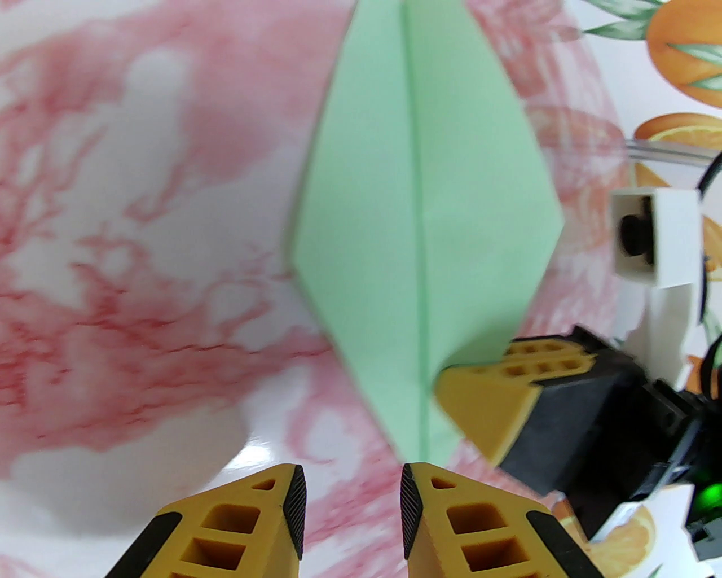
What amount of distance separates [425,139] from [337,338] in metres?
0.073

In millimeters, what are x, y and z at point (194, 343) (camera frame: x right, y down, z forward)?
(-36, 12, 83)

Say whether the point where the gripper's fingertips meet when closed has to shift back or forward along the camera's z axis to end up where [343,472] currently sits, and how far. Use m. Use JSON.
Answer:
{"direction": "forward", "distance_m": 0.035}

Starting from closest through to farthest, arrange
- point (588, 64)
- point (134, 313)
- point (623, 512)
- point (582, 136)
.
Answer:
point (134, 313) < point (623, 512) < point (582, 136) < point (588, 64)

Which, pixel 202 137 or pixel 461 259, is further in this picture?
pixel 461 259

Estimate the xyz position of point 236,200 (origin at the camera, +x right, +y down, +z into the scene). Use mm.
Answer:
(-27, -21, 85)

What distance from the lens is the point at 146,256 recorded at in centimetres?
7.3

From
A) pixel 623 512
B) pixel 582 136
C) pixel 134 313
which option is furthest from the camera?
pixel 582 136

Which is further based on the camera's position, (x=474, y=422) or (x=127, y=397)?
(x=474, y=422)

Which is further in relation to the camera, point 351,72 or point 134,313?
point 351,72

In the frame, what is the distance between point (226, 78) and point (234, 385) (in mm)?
76

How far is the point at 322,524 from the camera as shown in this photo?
12.4 centimetres

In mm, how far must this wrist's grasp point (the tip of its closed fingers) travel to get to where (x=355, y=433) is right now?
36

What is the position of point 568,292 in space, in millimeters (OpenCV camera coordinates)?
(180, 1, 276)

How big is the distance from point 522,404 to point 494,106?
0.104m

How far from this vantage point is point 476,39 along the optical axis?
110 millimetres

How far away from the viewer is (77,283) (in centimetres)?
6.2

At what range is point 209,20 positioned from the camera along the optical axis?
68 millimetres

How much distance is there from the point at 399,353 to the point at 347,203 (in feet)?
0.188

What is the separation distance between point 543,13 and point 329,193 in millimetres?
260

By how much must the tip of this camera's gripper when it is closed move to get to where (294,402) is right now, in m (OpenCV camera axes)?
(-0.011, -0.014, 0.015)

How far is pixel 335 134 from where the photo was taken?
0.100 metres

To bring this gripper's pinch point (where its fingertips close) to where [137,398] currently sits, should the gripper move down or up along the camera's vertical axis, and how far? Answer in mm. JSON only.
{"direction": "up", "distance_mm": 21}

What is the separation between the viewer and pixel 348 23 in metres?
0.094

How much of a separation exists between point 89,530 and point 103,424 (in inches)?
1.41

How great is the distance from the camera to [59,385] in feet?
0.201

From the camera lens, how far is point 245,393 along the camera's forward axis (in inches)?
3.73
